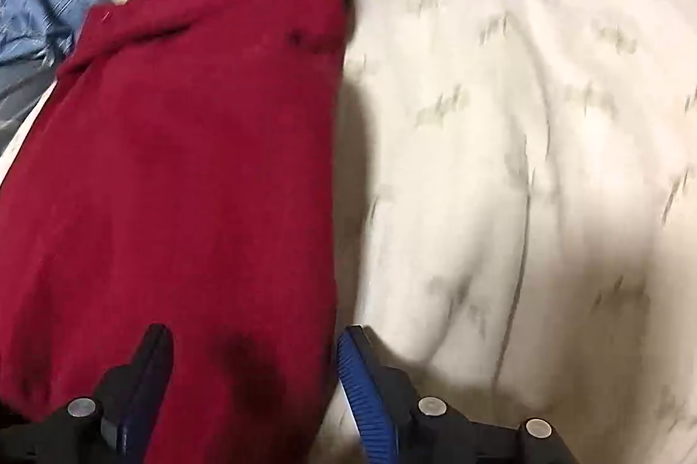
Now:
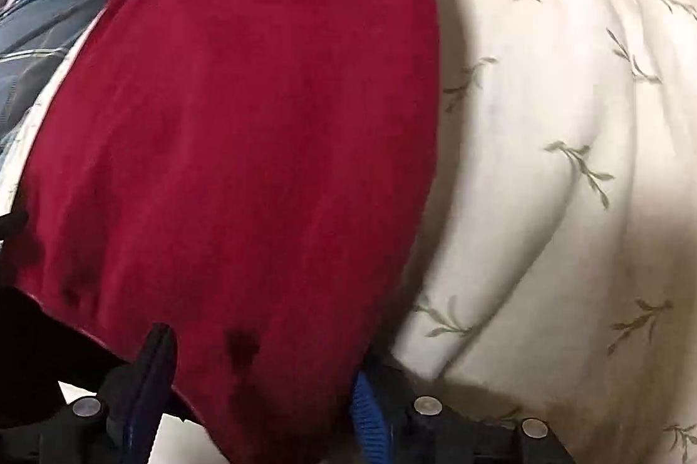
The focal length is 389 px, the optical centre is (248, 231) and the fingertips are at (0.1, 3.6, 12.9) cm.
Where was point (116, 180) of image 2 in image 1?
[60, 272]
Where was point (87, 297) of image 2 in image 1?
[38, 391]
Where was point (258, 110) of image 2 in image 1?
[182, 224]
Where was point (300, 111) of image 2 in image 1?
[218, 235]
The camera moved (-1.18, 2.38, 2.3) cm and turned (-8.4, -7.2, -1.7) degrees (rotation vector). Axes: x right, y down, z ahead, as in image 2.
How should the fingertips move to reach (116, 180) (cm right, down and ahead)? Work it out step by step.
Match in image 1: (60, 272)
Lens distortion: too large to triangulate
Depth ≈ 18.0 cm
Right of the camera ≈ -6.4 cm
Down from the camera ≈ -2.5 cm
From the fingertips = (right, down, depth) − fingertips = (-6.4, -2.5, 18.0) − (0.1, 3.6, 12.9) = (-6.5, -6.1, 5.1) cm
Would closing now pinch that exact spot? no
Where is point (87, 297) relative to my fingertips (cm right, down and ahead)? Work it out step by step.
Match in image 1: (38, 391)
Lens distortion: too large to triangulate
Depth ≈ 18.2 cm
Right of the camera ≈ -8.1 cm
Down from the camera ≈ 3.3 cm
From the fingertips = (right, down, depth) − fingertips = (-8.1, 3.3, 18.2) − (0.1, 3.6, 12.9) = (-8.2, -0.3, 5.3) cm
Would closing now pinch that exact spot? no
